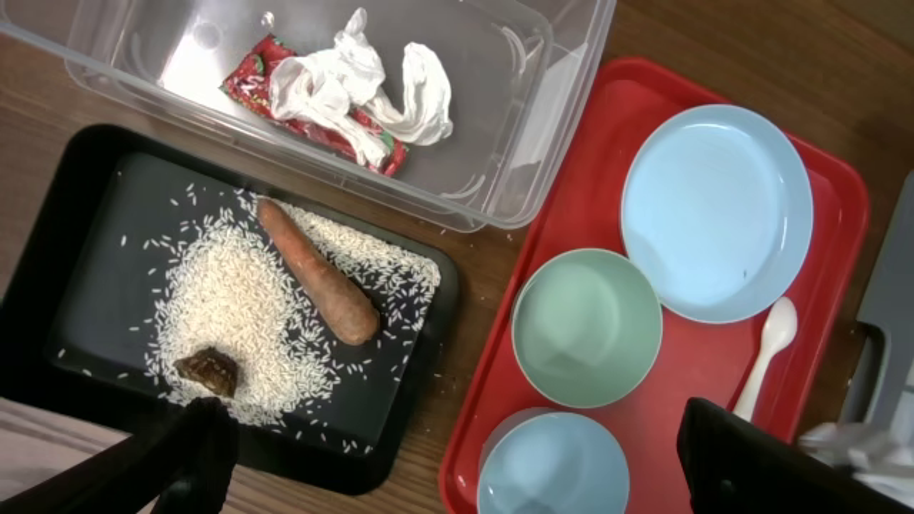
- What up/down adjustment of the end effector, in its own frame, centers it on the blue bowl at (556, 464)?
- down by 25.3 cm
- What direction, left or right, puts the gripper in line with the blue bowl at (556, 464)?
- right
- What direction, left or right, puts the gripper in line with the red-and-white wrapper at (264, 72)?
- left
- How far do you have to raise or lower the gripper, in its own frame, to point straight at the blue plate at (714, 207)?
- down by 6.6 cm
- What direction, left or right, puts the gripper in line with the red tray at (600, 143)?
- right
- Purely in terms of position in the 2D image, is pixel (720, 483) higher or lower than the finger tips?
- lower
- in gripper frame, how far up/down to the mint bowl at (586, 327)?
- down by 15.0 cm
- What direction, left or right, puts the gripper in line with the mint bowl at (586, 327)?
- right
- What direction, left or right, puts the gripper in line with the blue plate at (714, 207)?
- right
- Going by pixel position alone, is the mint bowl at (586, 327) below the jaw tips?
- no
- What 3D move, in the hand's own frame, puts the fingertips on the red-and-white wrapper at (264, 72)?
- left by 13.6 cm, up by 4.8 cm, forward by 27.9 cm
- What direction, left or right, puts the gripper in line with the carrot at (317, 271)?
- left
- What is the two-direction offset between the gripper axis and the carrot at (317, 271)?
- left by 9.9 cm, down by 8.0 cm
